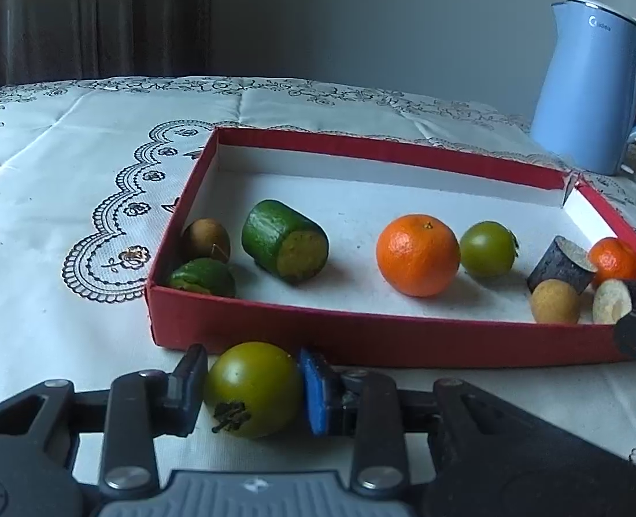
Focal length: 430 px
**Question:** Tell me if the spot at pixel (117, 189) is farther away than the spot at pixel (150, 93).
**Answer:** nope

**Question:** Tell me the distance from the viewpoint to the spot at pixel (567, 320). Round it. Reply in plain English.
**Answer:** About 20 cm.

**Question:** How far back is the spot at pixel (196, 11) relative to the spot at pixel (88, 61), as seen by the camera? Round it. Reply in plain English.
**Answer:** Just about 36 cm.

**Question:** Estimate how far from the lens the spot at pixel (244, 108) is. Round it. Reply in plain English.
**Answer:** Maybe 46 cm.

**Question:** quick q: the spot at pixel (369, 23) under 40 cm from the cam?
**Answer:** nope

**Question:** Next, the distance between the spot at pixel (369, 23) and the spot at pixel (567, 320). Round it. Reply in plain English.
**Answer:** It's about 111 cm.

